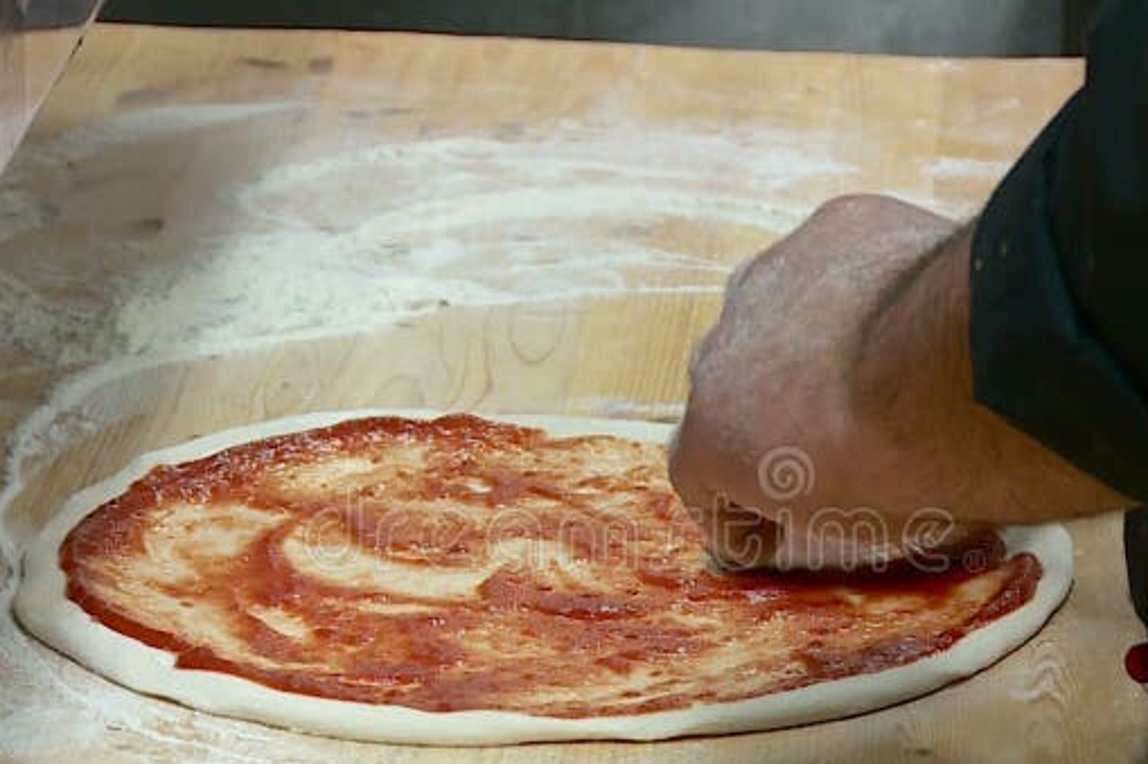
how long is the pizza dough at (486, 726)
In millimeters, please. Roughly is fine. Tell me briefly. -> About 320 millimeters.
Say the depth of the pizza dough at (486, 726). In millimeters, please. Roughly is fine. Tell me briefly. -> Depth: 1044 millimeters.
